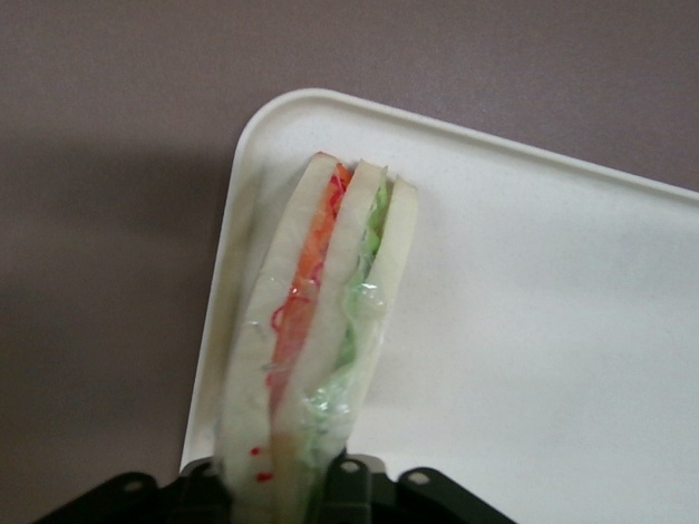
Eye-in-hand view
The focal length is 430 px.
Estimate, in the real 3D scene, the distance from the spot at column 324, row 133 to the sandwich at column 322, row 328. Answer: 0.098 m
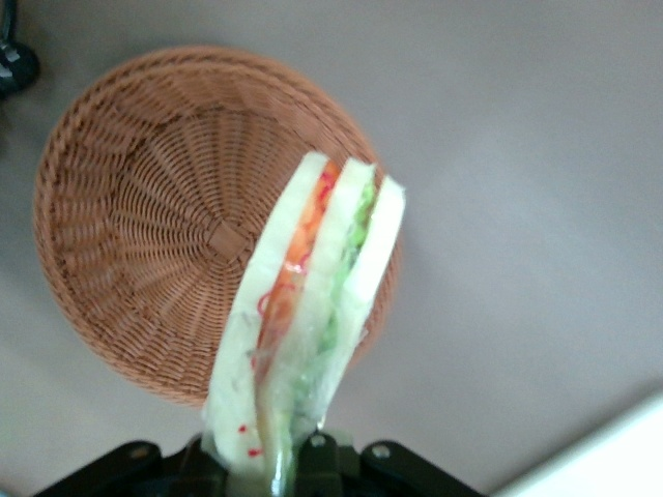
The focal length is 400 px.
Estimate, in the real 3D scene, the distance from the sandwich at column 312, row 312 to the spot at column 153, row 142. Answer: 0.279 m
